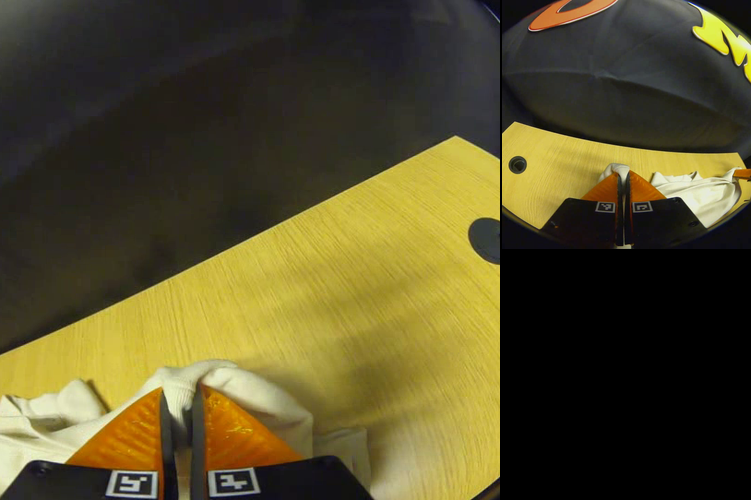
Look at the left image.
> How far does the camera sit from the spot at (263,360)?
20.2 cm
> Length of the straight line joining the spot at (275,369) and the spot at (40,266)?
23.1 cm
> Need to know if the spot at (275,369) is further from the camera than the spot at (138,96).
Yes
